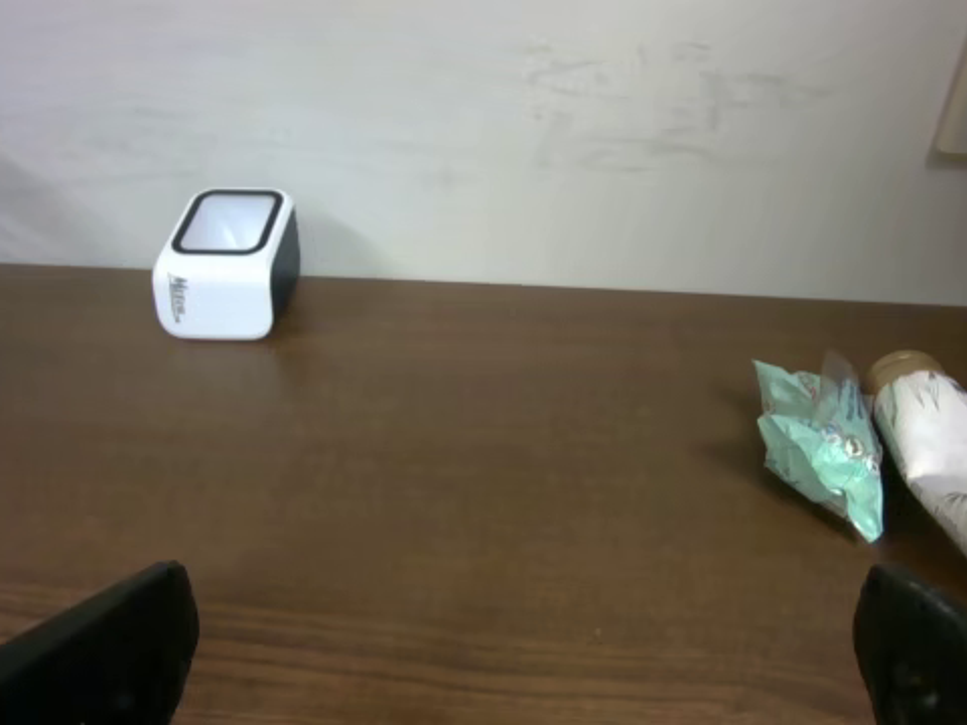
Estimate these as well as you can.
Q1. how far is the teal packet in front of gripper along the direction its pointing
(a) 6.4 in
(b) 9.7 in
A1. b

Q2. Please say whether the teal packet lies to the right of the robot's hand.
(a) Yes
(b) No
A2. a

